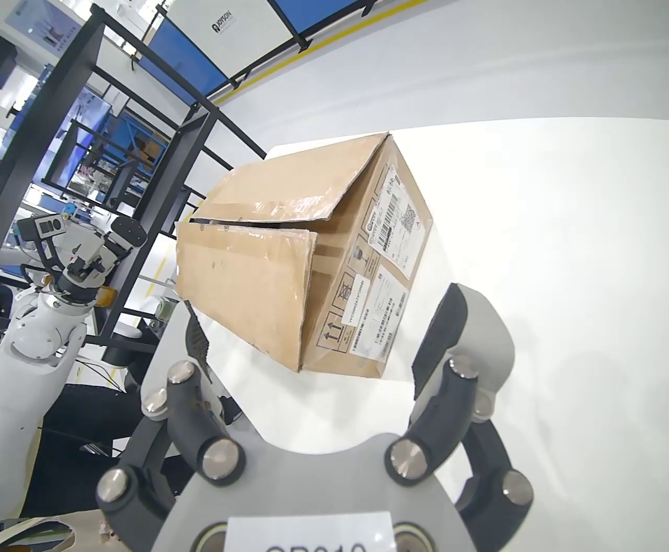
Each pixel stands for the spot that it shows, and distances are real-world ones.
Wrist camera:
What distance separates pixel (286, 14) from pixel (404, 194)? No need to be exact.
Approximately 299 cm.
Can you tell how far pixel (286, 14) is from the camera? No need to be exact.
Approximately 214 cm.
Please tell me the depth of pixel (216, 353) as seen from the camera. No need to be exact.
Approximately 56 cm.
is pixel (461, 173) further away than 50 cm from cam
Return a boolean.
False
